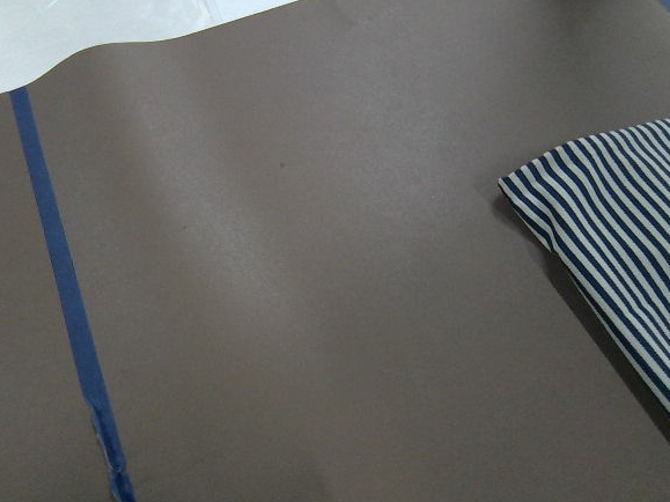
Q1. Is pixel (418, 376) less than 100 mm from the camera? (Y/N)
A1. N

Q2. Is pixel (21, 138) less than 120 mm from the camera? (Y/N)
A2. N

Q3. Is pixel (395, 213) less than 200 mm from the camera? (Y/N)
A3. N

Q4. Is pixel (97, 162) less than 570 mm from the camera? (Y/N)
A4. Y

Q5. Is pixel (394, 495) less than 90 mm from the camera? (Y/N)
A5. N

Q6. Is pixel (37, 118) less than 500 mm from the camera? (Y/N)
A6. Y

